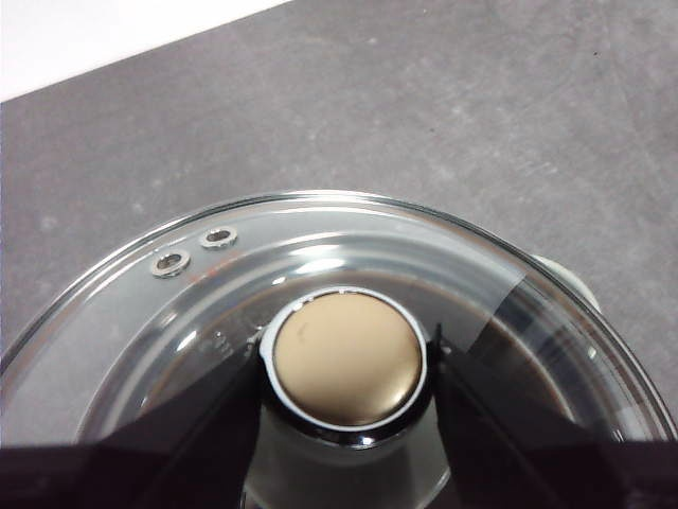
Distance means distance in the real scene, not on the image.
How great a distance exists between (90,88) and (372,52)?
32.6 centimetres

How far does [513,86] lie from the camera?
1.736 feet

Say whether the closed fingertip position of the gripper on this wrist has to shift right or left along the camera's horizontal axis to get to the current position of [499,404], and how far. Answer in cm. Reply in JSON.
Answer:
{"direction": "right", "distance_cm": 2.9}

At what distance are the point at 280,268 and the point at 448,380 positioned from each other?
0.092 meters

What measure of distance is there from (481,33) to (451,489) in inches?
22.70

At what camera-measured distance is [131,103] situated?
1.748 ft

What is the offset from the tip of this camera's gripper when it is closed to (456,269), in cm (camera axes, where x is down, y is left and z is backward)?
(-2.1, -4.1, -4.7)

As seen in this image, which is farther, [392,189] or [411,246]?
[392,189]

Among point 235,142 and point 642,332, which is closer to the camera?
point 642,332

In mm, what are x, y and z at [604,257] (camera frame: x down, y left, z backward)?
(1, -217, -407)

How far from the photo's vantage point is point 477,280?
0.579ft

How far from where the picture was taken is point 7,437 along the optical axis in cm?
14.3

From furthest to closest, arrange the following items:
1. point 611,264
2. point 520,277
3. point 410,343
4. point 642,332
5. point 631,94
point 631,94 → point 611,264 → point 642,332 → point 520,277 → point 410,343

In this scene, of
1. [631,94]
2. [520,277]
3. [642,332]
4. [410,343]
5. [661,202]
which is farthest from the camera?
[631,94]

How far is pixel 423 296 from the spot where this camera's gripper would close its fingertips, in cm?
5.4

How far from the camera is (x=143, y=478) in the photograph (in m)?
0.066

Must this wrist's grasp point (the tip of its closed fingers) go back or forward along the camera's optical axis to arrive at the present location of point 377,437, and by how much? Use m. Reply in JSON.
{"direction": "back", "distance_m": 0.025}

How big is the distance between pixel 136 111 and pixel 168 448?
0.525 metres

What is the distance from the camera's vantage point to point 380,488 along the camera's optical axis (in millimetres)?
125

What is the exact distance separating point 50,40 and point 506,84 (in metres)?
0.495

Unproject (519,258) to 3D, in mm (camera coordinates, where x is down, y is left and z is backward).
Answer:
(1, -65, -180)

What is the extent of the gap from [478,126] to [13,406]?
460mm

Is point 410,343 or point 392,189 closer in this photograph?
point 410,343

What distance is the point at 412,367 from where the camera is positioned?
0.114 m

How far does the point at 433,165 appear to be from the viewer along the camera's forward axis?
0.471 metres

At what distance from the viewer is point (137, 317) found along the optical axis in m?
0.168

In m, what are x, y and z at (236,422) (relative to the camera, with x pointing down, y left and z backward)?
(0.034, 0.023, -0.099)
